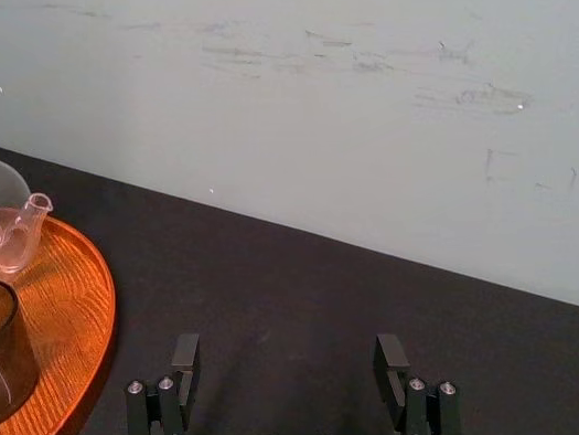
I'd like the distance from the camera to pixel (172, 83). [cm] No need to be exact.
Somewhere near 42 centimetres.
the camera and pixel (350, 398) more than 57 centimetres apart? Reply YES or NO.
NO.
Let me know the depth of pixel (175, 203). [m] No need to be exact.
The depth is 0.48 metres.
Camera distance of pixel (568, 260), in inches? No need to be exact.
It's 15 inches away.
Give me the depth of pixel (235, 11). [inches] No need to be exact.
15 inches, roughly.
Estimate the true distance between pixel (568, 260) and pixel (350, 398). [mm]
Just about 232 millimetres.
